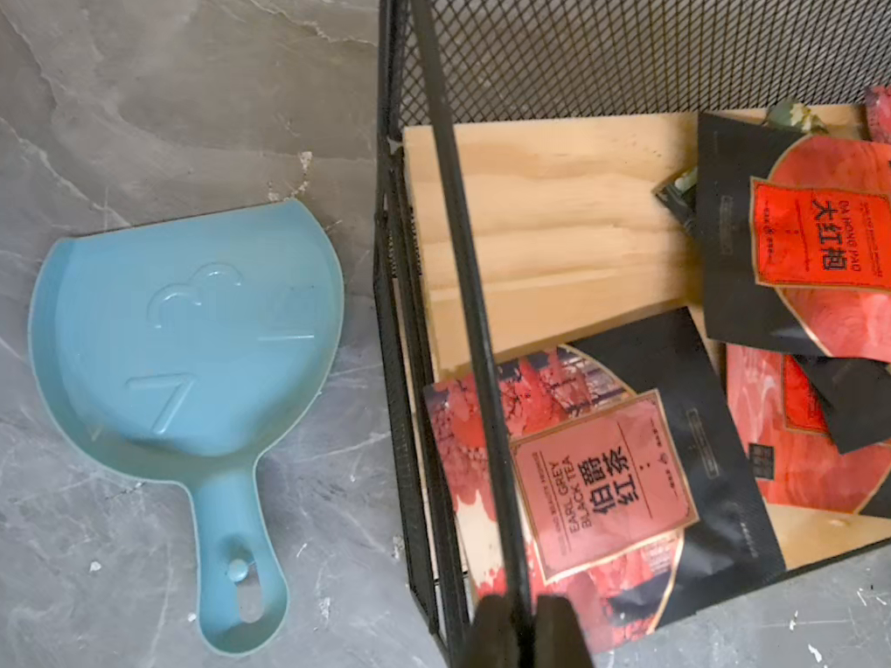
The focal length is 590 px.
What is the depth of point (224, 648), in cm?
25.5
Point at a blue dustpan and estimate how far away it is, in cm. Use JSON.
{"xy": [186, 318], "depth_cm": 30.7}
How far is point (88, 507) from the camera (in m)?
0.28
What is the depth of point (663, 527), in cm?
16.6
